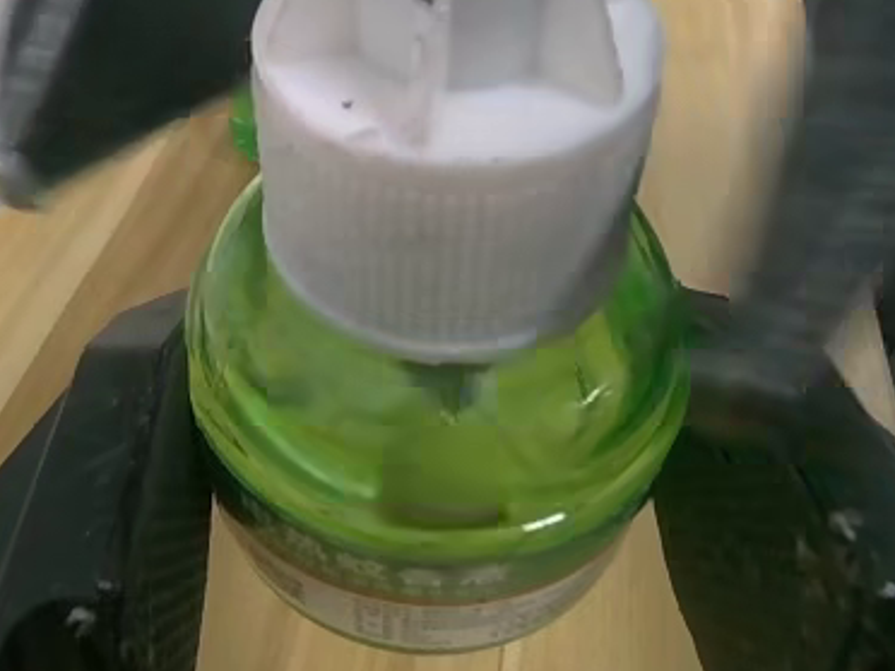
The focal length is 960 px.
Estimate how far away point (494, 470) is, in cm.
6.5
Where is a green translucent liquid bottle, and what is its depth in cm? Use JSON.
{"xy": [431, 508], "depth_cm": 6.4}
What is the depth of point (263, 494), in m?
0.068
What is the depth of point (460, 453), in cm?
6.4
